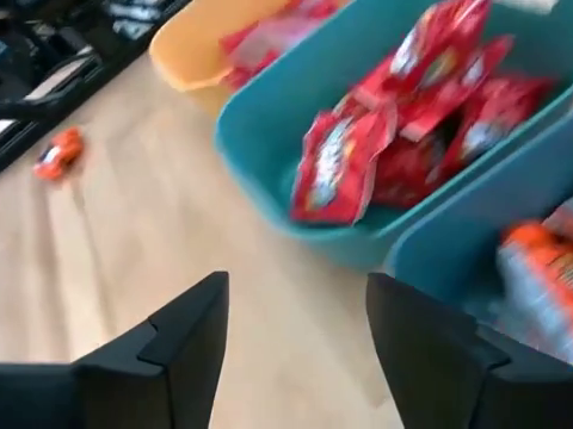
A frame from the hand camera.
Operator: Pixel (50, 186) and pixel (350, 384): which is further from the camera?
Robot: Pixel (50, 186).
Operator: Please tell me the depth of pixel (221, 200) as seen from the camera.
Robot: 13.4 inches.
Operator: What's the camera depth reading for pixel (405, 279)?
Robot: 6.6 inches.
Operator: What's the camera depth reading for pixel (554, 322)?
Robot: 6.2 inches.
